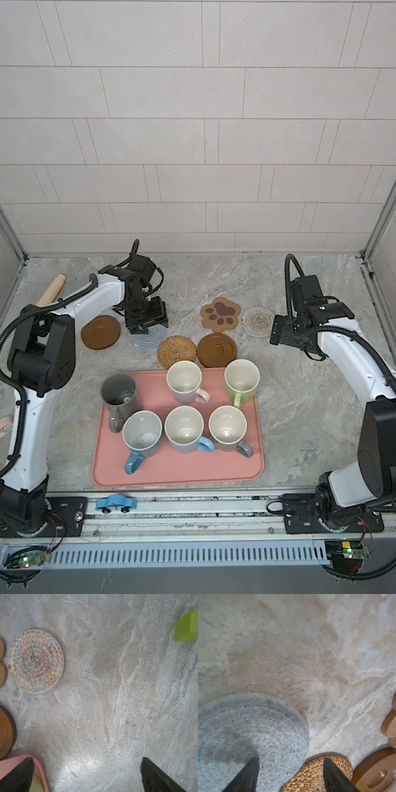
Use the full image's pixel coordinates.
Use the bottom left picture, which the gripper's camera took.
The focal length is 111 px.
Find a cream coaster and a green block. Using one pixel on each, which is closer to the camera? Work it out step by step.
Cream coaster: pixel (36, 661), depth ≈ 20.8 cm
Green block: pixel (194, 624), depth ≈ 16.2 cm
Depths: 16.2 < 20.8
Closer: green block
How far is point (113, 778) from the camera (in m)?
0.211
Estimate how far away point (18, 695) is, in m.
0.219
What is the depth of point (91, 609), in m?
0.202
